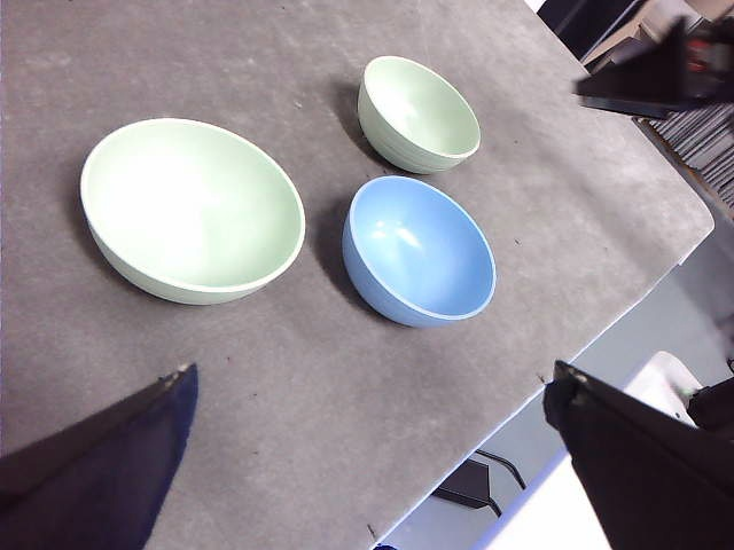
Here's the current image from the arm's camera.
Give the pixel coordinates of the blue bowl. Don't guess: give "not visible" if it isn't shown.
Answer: (420, 249)
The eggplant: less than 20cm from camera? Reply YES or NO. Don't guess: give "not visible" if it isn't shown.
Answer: not visible
